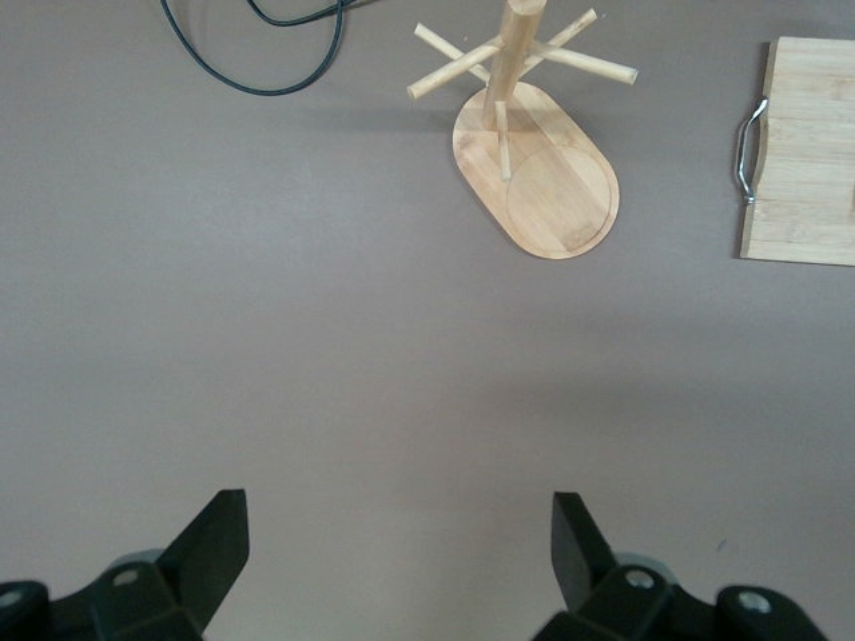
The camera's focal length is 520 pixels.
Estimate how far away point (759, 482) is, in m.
0.636
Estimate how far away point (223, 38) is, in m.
0.594
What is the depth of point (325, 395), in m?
0.641
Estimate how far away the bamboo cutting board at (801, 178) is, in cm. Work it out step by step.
True span ~ 23.9 cm
Edge pixels: (797, 261), (809, 39)
Span in pixels = sqrt((809 - 797)**2 + (261 - 39)**2) = 222 px
Distance = focal length * true span / span in pixels = 520 * 23.9 / 222 = 56.0 cm
